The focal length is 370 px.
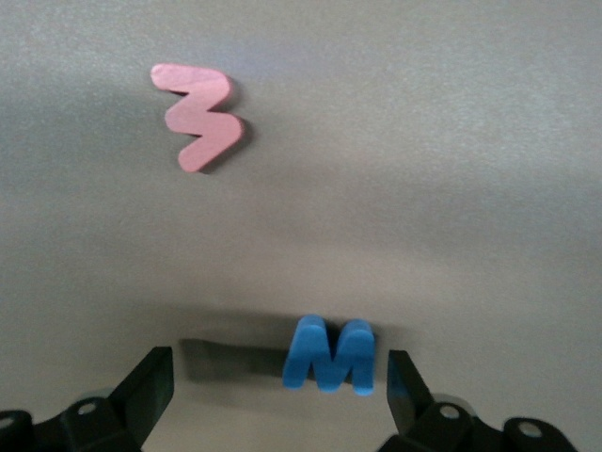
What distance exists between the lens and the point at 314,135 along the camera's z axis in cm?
13.1

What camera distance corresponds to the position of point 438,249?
14.4 cm

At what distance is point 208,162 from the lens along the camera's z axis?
12.9 centimetres

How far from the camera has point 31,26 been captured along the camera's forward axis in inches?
4.70

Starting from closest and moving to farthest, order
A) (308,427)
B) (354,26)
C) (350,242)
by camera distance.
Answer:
(354,26)
(350,242)
(308,427)

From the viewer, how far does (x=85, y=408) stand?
4.06 inches

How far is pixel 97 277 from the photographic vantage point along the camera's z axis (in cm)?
14.4

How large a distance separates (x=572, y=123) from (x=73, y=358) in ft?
0.715

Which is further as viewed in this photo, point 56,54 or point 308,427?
point 308,427

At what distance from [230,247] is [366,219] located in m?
0.053

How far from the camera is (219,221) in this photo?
139 mm

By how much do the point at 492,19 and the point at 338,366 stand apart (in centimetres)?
13.9

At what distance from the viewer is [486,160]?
0.443 feet

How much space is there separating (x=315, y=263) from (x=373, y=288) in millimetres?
26

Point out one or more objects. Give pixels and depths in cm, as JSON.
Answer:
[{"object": "blue letter", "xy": [330, 355], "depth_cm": 15.3}]

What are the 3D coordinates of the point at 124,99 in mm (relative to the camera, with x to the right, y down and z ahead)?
(-62, -46, 126)

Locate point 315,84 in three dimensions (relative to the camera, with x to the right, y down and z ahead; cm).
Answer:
(0.4, -5.1, 12.6)

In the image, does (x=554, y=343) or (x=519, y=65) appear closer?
(x=519, y=65)
